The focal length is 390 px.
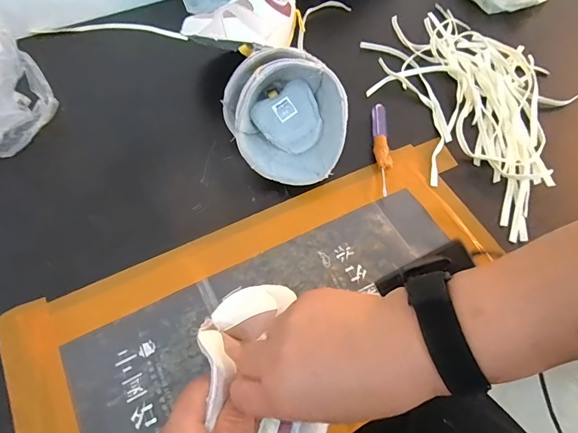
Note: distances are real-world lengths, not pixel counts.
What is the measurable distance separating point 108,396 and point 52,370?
0.052m

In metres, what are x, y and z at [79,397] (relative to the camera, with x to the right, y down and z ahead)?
(-0.165, 0.143, 0.306)

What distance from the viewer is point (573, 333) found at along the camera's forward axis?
0.188m

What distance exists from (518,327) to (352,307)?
8.6 centimetres

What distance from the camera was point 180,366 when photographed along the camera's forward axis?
0.316m

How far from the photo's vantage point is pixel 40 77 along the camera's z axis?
456 mm

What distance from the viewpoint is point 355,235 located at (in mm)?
377

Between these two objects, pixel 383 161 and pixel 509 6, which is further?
pixel 509 6

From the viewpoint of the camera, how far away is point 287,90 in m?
0.405

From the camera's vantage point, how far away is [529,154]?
0.427 meters

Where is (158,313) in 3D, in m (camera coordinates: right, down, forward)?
(-0.115, 0.085, 0.340)

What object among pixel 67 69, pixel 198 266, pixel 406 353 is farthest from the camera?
pixel 67 69

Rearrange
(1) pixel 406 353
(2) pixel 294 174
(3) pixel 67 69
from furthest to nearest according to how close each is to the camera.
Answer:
(3) pixel 67 69 > (2) pixel 294 174 > (1) pixel 406 353

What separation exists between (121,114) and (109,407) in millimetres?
449

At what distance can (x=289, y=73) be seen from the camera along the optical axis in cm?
40.2

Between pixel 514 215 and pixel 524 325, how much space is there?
0.777ft

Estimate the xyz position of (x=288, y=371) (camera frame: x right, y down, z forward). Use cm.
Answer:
(-0.1, 8.9, 22.3)

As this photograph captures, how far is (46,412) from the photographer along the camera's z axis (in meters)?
0.298

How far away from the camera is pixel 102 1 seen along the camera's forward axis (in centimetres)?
59.4

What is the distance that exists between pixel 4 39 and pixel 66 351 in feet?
1.043

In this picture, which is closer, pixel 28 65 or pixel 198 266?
pixel 198 266

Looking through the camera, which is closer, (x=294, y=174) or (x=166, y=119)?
(x=294, y=174)

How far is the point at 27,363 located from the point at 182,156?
413mm
